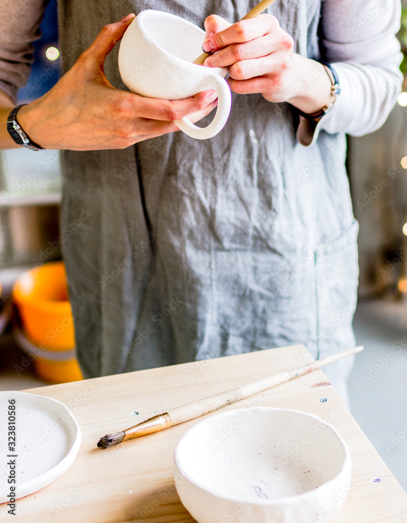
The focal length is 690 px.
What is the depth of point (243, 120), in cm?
74.5
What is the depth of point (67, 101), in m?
0.656
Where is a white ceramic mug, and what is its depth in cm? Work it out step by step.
Position in the image: (171, 66)
Endpoints: (132, 22), (223, 126)
Size in the image = √((223 - 132)² + (126 - 22)²) = 138 px
Real size ≈ 11.5 cm
Depth = focal length × real size / size in the image = 690 × 11.5 / 138 = 57.5 cm
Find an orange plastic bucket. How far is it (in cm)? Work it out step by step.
Position in the image: (48, 321)
Endpoints: (36, 268), (60, 382)
Size in the image = √((60 - 36)² + (382 - 268)²) = 116 px
Real size ≈ 25.2 cm
Depth = focal length × real size / size in the image = 690 × 25.2 / 116 = 149.9 cm
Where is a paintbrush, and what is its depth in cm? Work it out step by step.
Position in the image: (214, 403)
Endpoints: (97, 445), (361, 349)
Size in the image = √((361 - 97)² + (445 - 349)²) = 281 px
Real size ≈ 24.0 cm
Depth = focal length × real size / size in the image = 690 × 24.0 / 281 = 58.9 cm
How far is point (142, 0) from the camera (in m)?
0.702
